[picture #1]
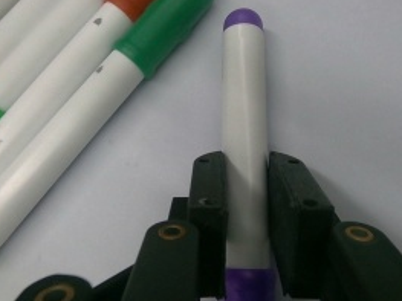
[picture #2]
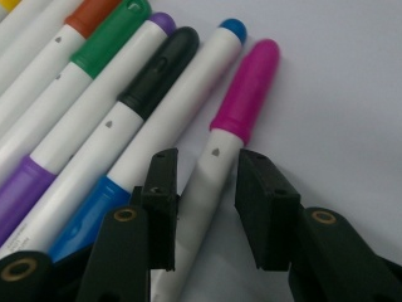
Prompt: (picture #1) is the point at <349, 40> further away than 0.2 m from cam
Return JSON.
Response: {"value": false}

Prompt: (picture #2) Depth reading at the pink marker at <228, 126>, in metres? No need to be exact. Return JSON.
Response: {"value_m": 0.11}

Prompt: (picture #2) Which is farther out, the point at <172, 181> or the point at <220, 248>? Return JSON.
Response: {"value": "point at <220, 248>"}

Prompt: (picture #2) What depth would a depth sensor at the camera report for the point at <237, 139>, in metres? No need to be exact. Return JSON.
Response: {"value_m": 0.12}

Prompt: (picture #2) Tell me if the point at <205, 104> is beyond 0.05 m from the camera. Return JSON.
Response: {"value": true}

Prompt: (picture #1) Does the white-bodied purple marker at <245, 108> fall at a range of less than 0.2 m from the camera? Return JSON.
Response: {"value": true}

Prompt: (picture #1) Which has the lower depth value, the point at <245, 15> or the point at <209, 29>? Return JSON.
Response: {"value": "point at <245, 15>"}

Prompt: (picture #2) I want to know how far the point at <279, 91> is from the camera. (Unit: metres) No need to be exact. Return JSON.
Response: {"value_m": 0.13}

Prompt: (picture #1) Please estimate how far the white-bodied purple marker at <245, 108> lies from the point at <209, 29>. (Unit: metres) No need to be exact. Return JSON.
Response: {"value_m": 0.05}

